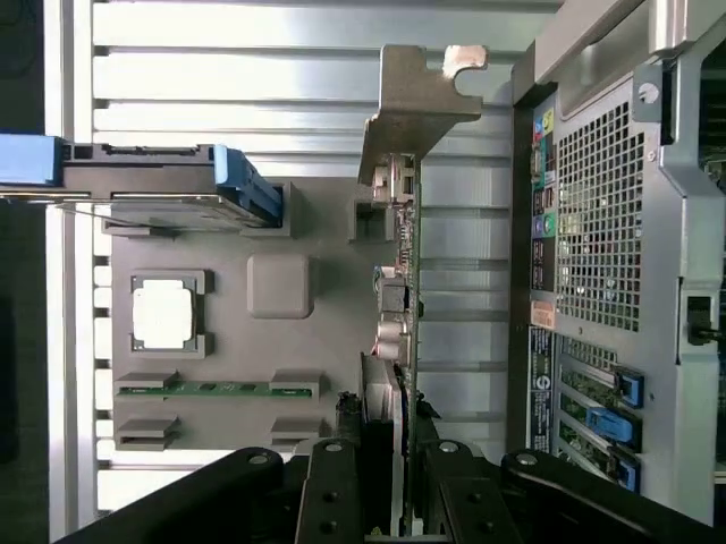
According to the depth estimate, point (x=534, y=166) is 12 inches from the camera.
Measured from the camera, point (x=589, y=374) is 10 inches away.
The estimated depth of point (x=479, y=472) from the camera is 4 inches.
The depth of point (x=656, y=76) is 7 inches.
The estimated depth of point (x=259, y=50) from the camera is 13 inches.
